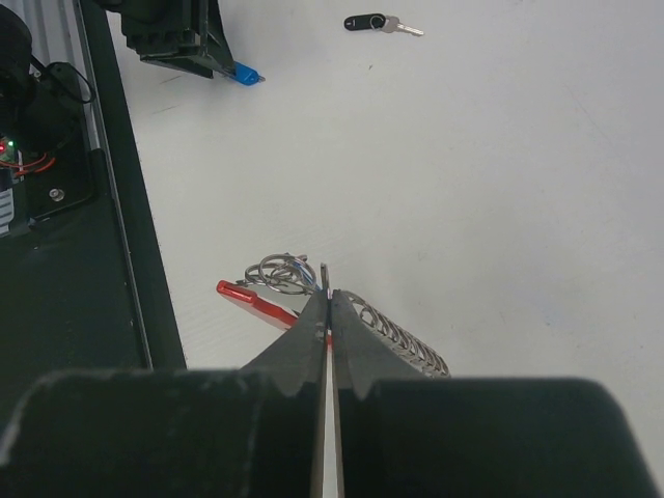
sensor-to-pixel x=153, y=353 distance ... 35.5 cm.
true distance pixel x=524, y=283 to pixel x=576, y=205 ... 9.3 cm.
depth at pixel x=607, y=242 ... 35.5 cm.
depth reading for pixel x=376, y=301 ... 35.3 cm.
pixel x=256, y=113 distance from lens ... 43.5 cm.
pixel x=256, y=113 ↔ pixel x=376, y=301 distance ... 24.1 cm.
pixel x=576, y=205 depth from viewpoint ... 36.9 cm.
